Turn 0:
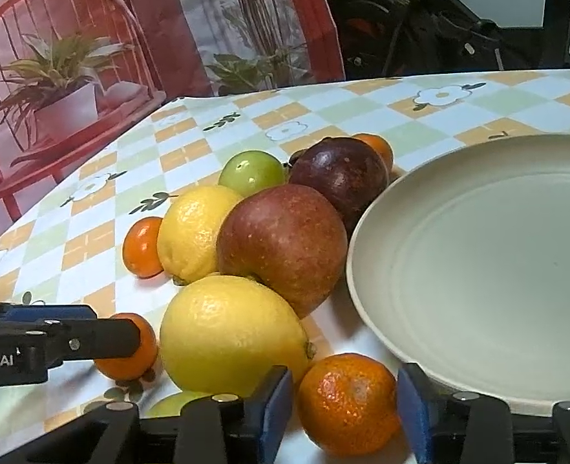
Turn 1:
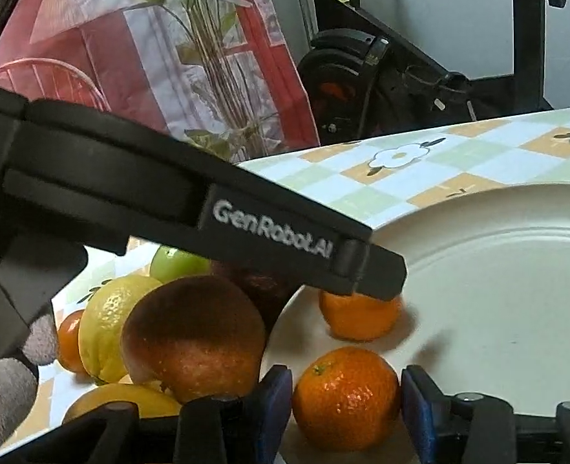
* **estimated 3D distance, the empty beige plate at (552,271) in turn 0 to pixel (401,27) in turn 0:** 109.9 centimeters.
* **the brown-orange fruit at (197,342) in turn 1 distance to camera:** 17.9 centimeters.
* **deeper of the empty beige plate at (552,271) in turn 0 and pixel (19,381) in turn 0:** The empty beige plate at (552,271) in turn 0.
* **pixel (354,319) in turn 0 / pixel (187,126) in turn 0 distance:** 43.0 centimeters.
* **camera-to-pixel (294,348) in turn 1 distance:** 20.5 centimeters.
